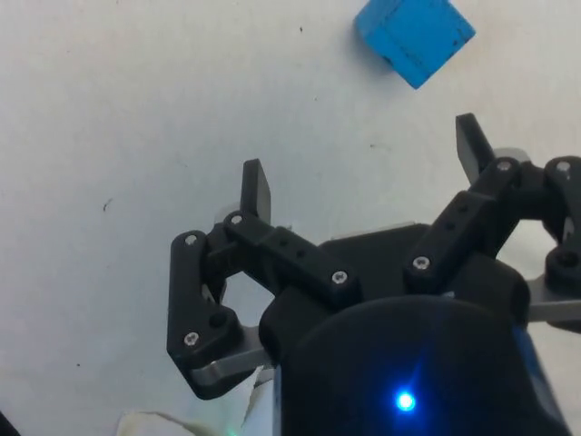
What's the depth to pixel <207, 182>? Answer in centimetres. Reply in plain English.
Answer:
Its depth is about 45.4 centimetres.
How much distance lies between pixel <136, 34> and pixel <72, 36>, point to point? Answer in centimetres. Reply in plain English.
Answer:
About 4.5 centimetres, straight-line.
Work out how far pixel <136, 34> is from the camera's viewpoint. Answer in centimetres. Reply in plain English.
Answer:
38.4 centimetres, roughly.
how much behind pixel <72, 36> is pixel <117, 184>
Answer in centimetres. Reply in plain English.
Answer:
Looks like 7.0 centimetres.
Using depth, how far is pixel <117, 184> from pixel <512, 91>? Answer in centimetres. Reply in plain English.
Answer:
approx 31.6 centimetres
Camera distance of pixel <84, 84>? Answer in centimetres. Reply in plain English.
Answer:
Pixel <84, 84> sits about 40.5 centimetres away.
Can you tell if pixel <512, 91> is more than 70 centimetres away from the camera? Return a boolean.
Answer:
false
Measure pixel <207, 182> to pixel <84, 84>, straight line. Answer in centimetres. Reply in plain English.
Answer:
roughly 11.6 centimetres
